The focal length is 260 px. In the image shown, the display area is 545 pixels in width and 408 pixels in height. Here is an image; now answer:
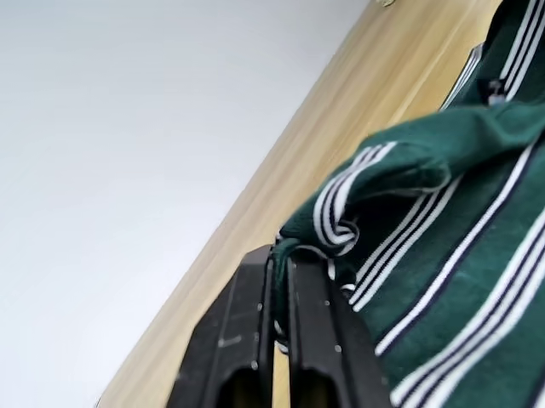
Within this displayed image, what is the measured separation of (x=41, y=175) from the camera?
45.2 centimetres

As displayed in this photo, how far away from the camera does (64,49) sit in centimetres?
42.8

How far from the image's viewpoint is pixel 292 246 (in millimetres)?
77

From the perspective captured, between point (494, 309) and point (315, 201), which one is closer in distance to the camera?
point (315, 201)

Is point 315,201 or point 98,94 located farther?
point 98,94

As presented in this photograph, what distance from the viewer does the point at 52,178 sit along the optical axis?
0.459m

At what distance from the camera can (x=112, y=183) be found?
498 mm

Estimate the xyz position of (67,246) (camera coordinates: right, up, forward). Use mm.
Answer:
(-400, -51, 491)

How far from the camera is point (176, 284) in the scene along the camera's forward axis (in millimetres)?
577

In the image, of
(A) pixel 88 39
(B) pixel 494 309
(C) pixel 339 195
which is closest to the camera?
(C) pixel 339 195

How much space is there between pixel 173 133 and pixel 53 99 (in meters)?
0.194

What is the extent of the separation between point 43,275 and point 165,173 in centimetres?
29.5

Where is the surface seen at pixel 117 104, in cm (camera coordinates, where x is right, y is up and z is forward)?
(-29.5, 21.3, 47.4)

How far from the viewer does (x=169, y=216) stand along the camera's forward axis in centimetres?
54.3

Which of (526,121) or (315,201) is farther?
(526,121)

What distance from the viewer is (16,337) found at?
48.2cm

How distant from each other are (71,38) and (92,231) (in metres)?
0.338

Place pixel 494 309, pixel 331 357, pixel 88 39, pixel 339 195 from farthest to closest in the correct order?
pixel 88 39, pixel 494 309, pixel 339 195, pixel 331 357

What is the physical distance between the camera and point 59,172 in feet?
1.512

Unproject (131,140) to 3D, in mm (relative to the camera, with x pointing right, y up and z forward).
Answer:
(-279, 153, 494)

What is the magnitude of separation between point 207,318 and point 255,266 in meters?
0.019

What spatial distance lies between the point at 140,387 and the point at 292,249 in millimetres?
566

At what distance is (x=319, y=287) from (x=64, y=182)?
57.3cm
